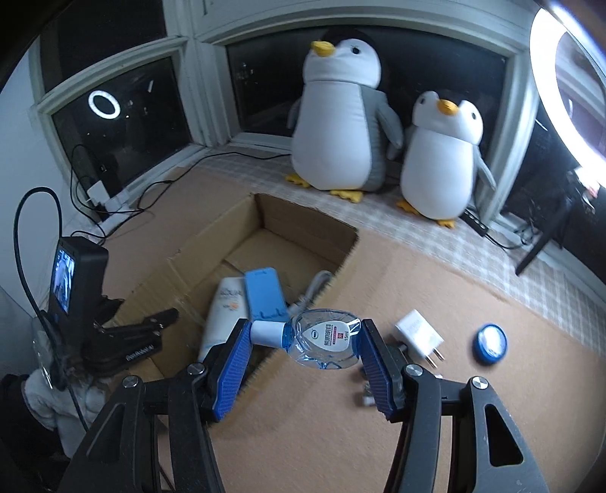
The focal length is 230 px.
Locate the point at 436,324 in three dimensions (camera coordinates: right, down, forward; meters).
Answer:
(0.151, 0.070, 0.233)

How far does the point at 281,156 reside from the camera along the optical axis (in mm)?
513

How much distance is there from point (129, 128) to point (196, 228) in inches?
15.44

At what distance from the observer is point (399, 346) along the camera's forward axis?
212mm

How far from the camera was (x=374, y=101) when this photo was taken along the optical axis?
27.6cm

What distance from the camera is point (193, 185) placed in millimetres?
464

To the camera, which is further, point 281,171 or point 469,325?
point 281,171

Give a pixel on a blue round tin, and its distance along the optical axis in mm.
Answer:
[490,339], 195 mm

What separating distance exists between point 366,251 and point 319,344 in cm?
22.2

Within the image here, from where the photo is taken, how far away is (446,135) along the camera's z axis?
0.24 metres

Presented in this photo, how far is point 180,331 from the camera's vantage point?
0.799 ft

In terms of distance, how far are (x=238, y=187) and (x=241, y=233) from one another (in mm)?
166

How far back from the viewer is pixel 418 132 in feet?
0.89

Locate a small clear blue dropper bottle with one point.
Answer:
(322, 337)

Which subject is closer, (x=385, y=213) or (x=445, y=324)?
(x=445, y=324)

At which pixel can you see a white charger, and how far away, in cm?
(419, 333), 20.7 cm

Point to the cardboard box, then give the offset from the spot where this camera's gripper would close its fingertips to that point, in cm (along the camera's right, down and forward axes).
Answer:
[303,223], offset (-0.3, -8.6, 16.1)

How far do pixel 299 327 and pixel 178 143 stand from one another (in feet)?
2.27

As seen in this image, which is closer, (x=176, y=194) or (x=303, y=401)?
(x=303, y=401)

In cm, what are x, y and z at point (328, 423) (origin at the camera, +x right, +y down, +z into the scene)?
(2.3, 14.8, 18.1)

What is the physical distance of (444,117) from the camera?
22.5cm
